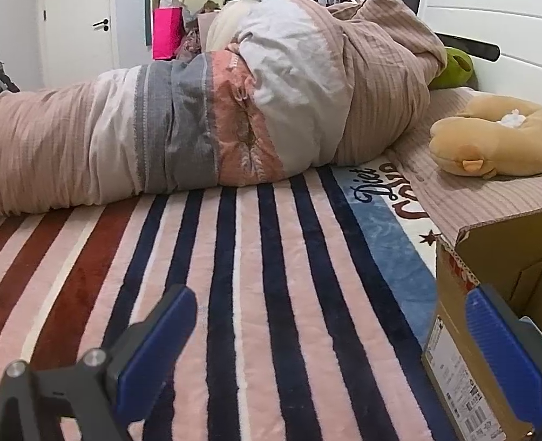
Which is closer to the camera if you compare point 217,368 and point 348,111?
A: point 217,368 B: point 348,111
=> A
The striped blanket at 246,258 — depth?
A: 0.285 m B: 0.802 m C: 0.478 m D: 0.170 m
=> C
please estimate depth for point 82,39
A: 2.440 m B: 4.896 m C: 0.606 m D: 1.216 m
=> A
Can you tell me which is farther away, point 168,62 or point 254,332?
A: point 254,332 B: point 168,62
=> B
Estimate the distance from the camera to point 302,23.
A: 0.743 m B: 0.239 m C: 0.509 m D: 0.349 m
=> C
depth of point 378,75
A: 0.265 m B: 0.540 m
=> B
In the actual world, the striped blanket at 246,258 is how far from point 82,39?
A: 1.144 m B: 3.177 m C: 5.294 m D: 1.907 m
=> B
How much is the distance from point 348,111 to point 217,368?
A: 0.465 m B: 0.281 m
=> A
